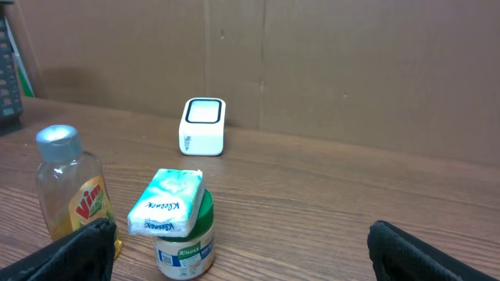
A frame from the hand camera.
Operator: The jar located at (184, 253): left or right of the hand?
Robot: left
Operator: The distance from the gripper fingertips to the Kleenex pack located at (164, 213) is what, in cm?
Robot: 13.8 cm
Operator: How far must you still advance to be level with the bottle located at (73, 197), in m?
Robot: 0.120 m
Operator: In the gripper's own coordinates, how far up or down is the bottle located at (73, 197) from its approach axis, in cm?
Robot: 7.7 cm down
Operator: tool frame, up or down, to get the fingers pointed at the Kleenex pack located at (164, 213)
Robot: down
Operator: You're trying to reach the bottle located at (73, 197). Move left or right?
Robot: left
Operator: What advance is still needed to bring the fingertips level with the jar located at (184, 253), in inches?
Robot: 4.3 in
